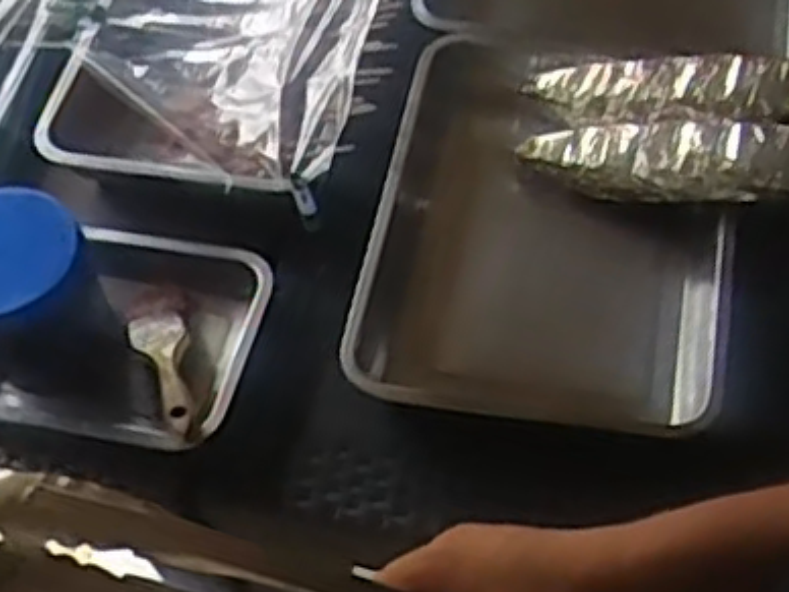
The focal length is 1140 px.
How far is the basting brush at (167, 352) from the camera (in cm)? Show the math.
Edge pixels: (168, 285), (181, 436)
Real size across the line of sight ≈ 12.3 cm
Size in pixels = √((181 - 168)² + (436 - 285)²) = 152 px
Distance from the camera = focal length · real size / size in pixels = 1140 · 12.3 / 152 = 92.2 cm
